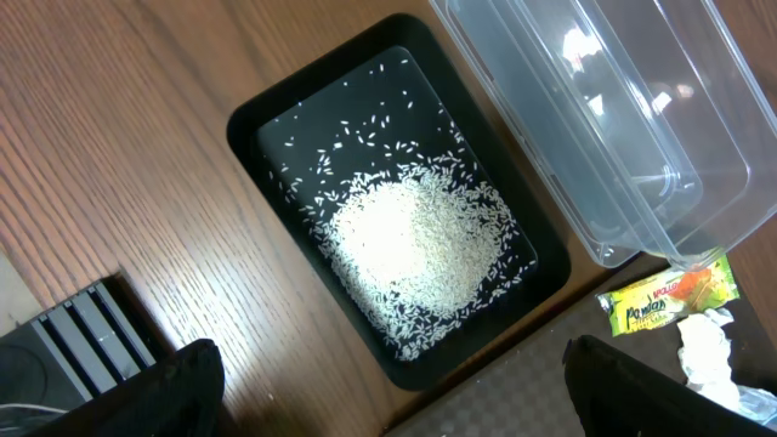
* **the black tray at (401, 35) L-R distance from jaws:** Right 0.3 inches.
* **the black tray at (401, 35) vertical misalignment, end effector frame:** Up 2.6 inches.
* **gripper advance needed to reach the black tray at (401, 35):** 12.3 inches.
